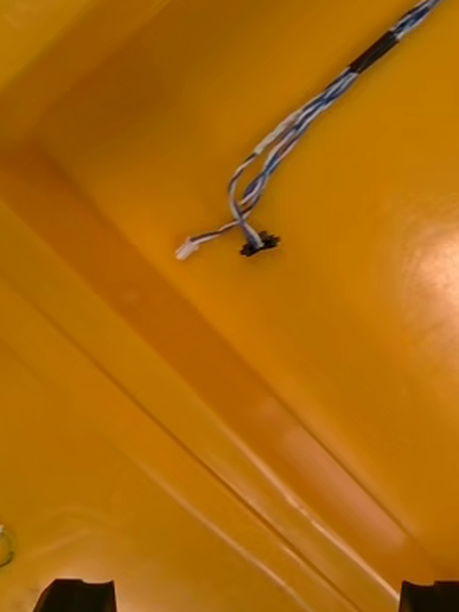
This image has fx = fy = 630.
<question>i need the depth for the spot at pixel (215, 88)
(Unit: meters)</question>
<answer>Around 0.225 meters.</answer>
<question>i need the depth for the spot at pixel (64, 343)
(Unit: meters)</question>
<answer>Around 0.182 meters.</answer>
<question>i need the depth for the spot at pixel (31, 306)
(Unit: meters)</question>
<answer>Around 0.178 meters.</answer>
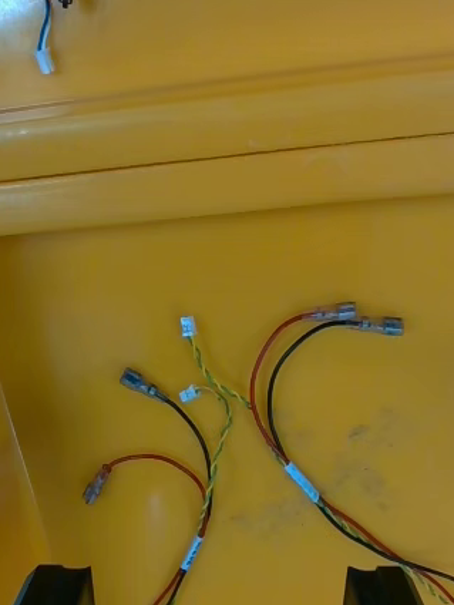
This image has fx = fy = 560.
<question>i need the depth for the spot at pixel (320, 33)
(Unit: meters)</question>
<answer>Around 0.193 meters.</answer>
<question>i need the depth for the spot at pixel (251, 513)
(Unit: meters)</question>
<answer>Around 0.270 meters.</answer>
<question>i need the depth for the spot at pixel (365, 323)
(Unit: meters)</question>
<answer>Around 0.228 meters.</answer>
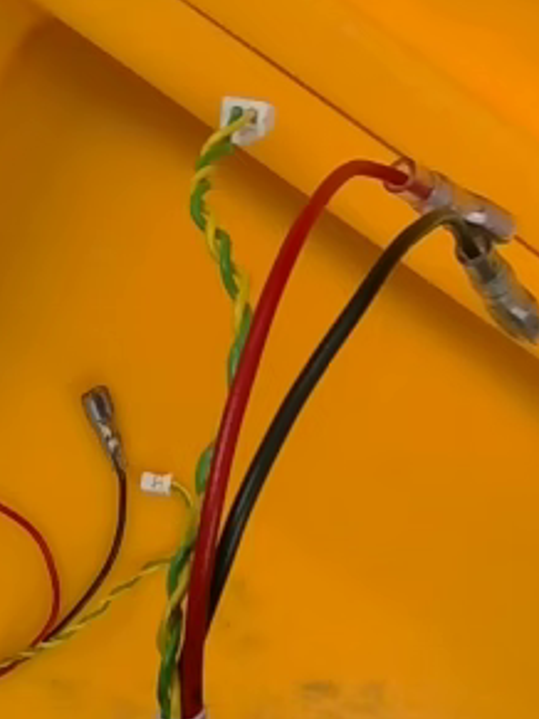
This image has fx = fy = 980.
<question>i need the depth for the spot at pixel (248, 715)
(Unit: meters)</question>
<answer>Around 0.280 meters.</answer>
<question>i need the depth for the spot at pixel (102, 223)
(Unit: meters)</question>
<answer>Around 0.246 meters.</answer>
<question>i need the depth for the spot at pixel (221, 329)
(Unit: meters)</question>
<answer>Around 0.252 meters.</answer>
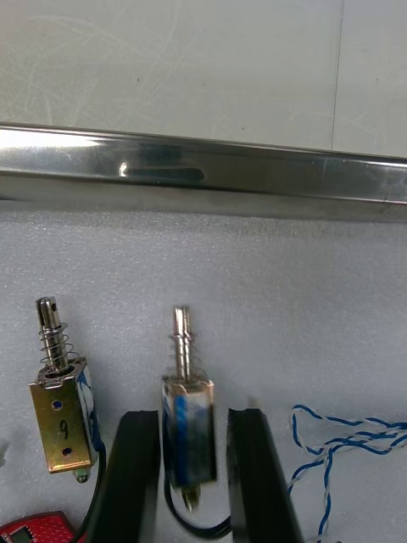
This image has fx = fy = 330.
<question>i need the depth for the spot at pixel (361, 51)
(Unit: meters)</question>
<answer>Around 0.113 meters.</answer>
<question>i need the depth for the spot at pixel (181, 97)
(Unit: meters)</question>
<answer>Around 0.108 meters.</answer>
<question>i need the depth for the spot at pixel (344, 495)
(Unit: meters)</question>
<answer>Around 0.131 meters.</answer>
